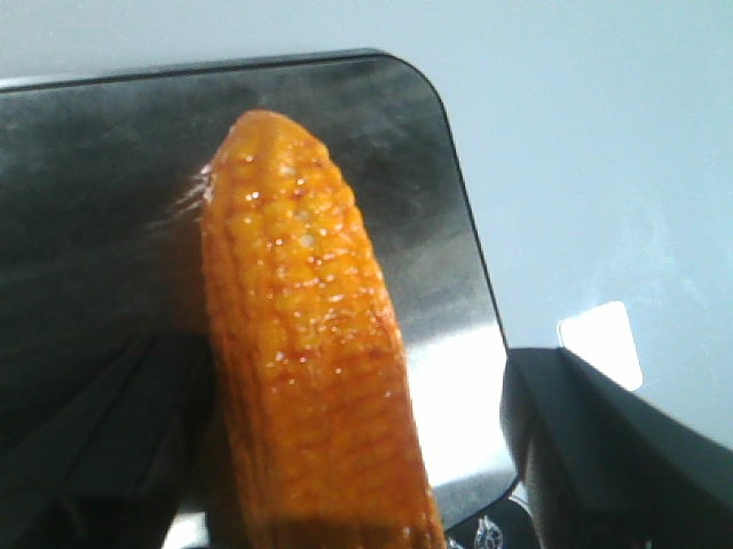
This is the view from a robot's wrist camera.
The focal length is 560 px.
how far apart the point at (225, 26) and the point at (506, 221)
Answer in meters. Digits only.
Answer:
0.131
Give an estimate of the distance between the point at (301, 328) and the point at (359, 301). Answer in meters. Digits only.
Answer:
0.013
As seen in the photo, which lies farther from the camera: the point at (133, 248) or the point at (301, 328)?
Answer:
point at (133, 248)
